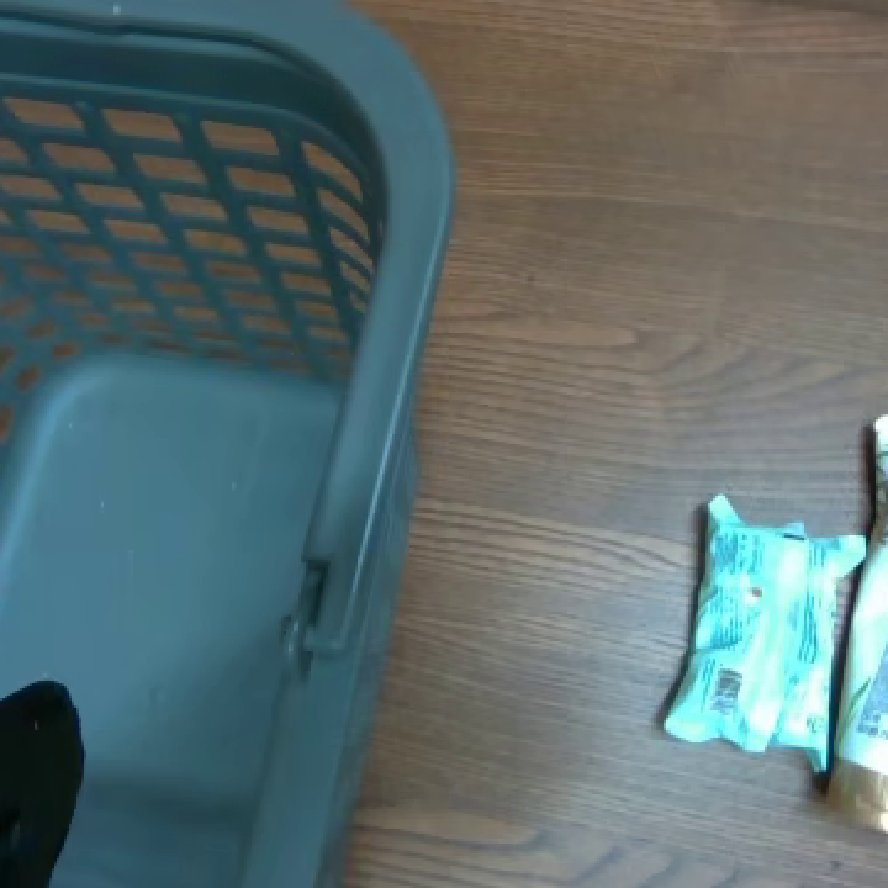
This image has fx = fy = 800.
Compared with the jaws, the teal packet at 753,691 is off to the right.
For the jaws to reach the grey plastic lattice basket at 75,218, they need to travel 17.1 cm to the left, 1.3 cm up and 26.4 cm forward.
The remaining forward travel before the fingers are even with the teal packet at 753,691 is 23.4 cm.
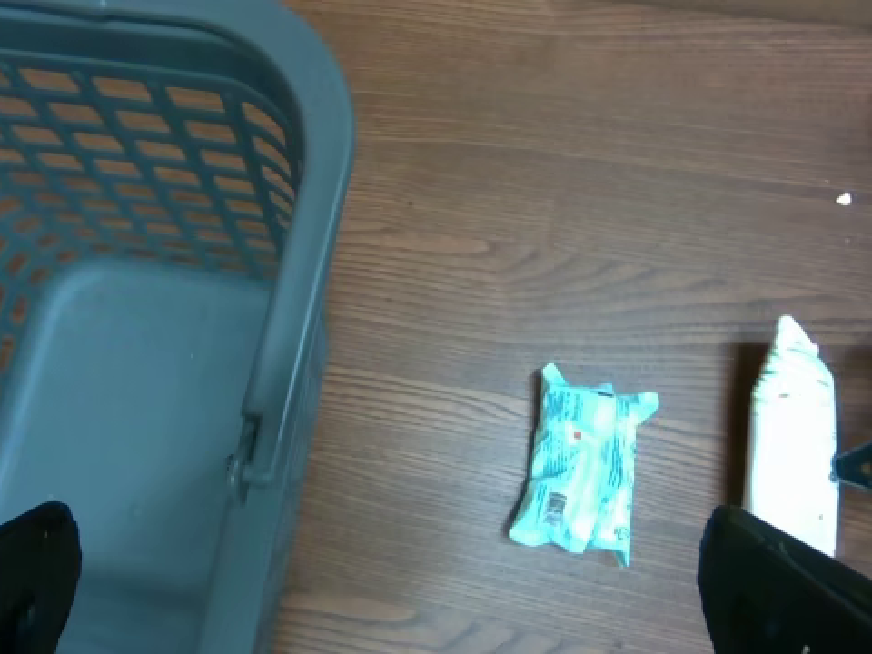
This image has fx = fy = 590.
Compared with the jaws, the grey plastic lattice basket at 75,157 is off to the left.
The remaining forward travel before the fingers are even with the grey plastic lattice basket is 25.7 cm.
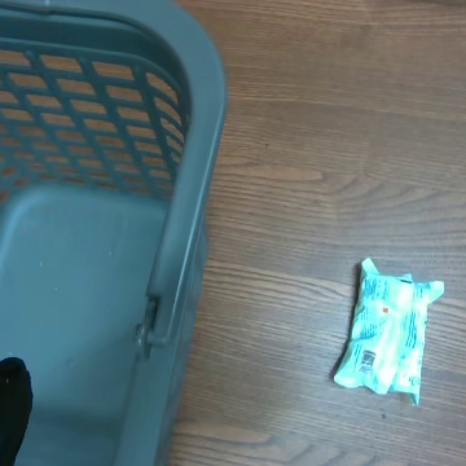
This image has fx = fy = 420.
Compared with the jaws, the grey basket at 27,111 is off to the left.
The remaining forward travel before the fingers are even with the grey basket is 25.8 cm.
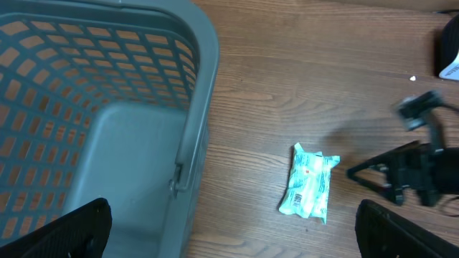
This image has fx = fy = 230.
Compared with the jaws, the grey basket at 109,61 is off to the left.
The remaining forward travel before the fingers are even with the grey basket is 25.6 cm.
